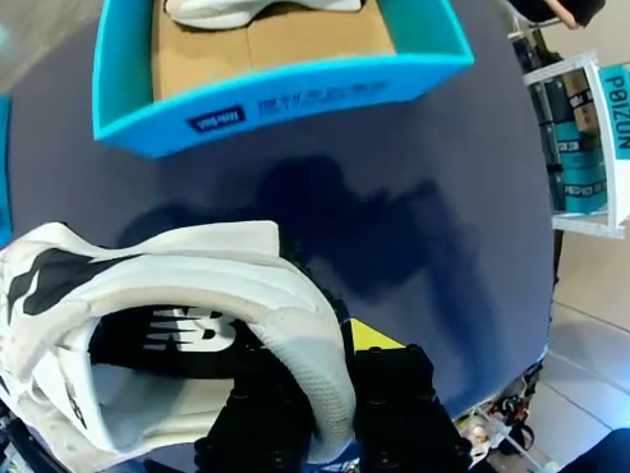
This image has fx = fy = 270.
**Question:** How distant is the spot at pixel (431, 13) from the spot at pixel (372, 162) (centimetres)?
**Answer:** About 21.6 centimetres

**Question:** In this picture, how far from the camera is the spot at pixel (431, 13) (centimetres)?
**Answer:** About 21.2 centimetres

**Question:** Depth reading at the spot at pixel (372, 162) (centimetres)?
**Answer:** About 34.0 centimetres

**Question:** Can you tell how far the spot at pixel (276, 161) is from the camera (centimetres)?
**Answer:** About 32.4 centimetres

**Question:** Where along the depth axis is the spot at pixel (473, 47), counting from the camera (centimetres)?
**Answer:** About 33.4 centimetres

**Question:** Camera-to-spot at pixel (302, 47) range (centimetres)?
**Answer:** About 29.8 centimetres

